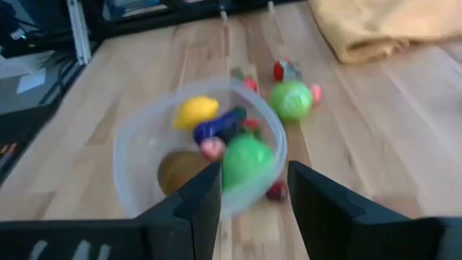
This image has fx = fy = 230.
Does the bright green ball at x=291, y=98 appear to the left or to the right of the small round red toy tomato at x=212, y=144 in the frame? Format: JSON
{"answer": "right"}
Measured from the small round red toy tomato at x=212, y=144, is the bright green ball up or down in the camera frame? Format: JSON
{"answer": "up"}
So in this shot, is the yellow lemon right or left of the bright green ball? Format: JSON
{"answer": "left"}
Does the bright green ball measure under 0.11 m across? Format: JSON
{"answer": true}
